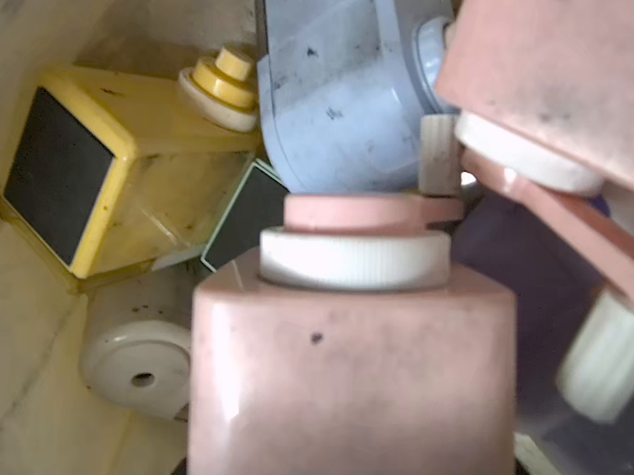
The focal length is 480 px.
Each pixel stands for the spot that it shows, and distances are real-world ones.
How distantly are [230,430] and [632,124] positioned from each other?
7.2cm

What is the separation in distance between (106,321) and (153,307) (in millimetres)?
17

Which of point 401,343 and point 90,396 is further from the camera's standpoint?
point 90,396

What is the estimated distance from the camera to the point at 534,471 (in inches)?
5.35

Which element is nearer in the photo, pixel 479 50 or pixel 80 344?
pixel 479 50

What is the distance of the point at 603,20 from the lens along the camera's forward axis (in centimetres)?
6.9

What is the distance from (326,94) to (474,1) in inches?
2.62

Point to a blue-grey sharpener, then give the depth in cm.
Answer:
(351, 60), 13.9 cm

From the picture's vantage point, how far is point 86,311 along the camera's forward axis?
0.19m

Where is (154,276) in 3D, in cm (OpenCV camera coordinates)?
(-6.7, 1.5, 20.6)

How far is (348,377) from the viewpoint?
2.70 inches

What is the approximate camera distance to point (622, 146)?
0.07 meters

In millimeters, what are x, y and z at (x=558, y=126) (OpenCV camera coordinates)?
(40, -17, 75)

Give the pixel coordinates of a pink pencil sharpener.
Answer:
(351, 436)

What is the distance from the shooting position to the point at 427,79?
0.438 feet

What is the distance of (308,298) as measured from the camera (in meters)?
0.07

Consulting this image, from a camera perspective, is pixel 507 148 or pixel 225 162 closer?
pixel 507 148

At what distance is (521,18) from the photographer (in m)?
0.08

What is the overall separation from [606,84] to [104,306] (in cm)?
18.2
